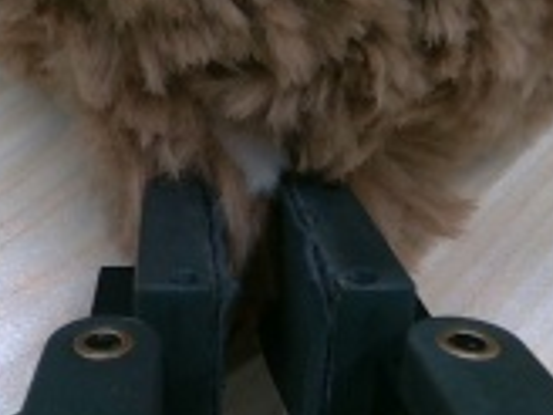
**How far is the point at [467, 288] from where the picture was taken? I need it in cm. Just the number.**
11.5

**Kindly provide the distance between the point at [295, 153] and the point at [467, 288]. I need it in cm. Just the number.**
4.1

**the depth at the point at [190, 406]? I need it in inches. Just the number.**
2.9

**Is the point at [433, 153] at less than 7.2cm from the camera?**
Nope.

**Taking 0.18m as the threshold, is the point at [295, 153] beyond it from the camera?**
Nope.

